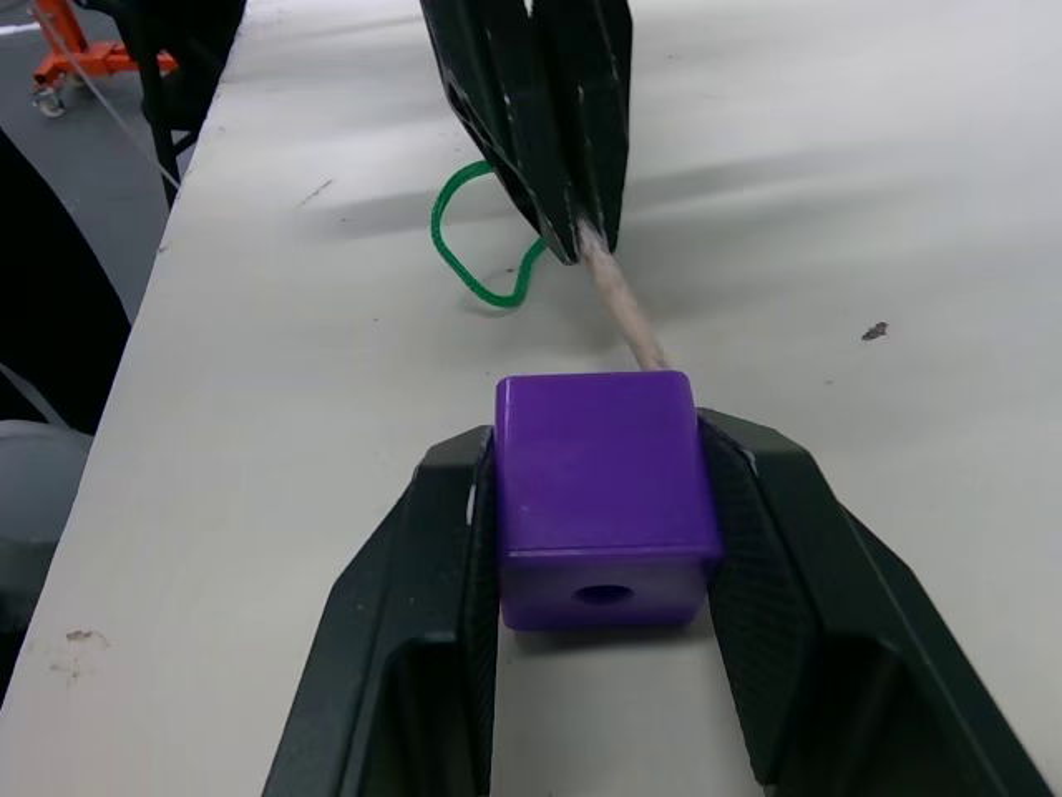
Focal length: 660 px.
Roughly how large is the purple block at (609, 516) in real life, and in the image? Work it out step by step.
True size: about 3.5 cm
Opposite edges: (604, 375), (613, 625)
Size in the image = sqrt((613 - 604)^2 + (625 - 375)^2) = 250 px
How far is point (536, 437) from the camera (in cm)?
8.8
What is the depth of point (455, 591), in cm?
6.2
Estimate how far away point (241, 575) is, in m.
0.106
